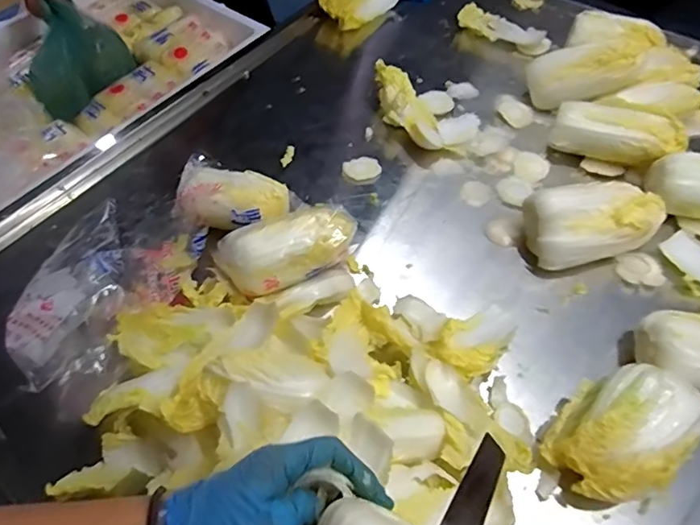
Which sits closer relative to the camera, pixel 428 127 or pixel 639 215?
pixel 639 215

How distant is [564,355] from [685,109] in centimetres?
40.0

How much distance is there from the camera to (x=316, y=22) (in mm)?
907

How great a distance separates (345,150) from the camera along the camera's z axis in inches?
28.98

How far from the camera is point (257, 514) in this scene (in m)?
0.311

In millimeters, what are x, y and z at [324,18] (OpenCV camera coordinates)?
(-46, -423, 914)

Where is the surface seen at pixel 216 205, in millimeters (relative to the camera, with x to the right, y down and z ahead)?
(-149, -63, 578)

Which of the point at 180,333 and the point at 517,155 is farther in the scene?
the point at 517,155

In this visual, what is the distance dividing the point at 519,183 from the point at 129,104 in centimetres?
61.7

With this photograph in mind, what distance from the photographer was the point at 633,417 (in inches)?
18.89

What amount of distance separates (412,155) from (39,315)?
0.499 metres

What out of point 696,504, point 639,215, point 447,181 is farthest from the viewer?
point 447,181

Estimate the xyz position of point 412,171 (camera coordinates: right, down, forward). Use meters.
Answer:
(0.081, -0.120, 0.717)

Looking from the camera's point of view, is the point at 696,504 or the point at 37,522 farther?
the point at 696,504

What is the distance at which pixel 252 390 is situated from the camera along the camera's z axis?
17.70 inches

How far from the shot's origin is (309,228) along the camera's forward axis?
563mm

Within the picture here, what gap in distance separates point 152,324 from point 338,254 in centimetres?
21.1

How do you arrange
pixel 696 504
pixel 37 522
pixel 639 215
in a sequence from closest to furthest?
pixel 37 522, pixel 696 504, pixel 639 215

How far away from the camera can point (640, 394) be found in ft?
1.606

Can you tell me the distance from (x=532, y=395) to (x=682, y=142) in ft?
1.215

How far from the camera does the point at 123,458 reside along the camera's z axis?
48.3 centimetres

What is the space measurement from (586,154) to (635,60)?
0.425 feet

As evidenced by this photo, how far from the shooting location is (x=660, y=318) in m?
0.544
